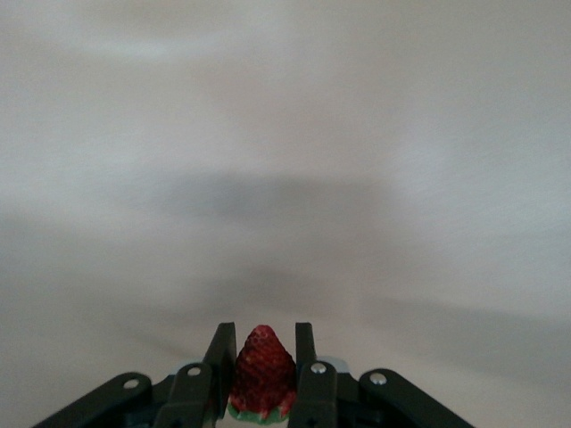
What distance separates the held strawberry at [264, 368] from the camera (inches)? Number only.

5.5

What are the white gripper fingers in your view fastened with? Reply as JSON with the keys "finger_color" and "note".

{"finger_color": "black", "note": "The gripper fingers are black, not white; round metal screws or pins are visible on them."}

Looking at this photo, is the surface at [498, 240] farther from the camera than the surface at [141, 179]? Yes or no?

no

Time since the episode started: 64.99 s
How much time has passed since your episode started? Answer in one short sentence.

64.99 s have passed since the episode started.

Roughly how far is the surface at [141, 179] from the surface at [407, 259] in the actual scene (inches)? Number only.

8.7

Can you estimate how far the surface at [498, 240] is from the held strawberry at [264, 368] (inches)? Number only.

7.0

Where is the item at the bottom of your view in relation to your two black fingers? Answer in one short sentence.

The strawberry is between the two black gripper fingers.

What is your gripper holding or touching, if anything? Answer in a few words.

A red strawberry.

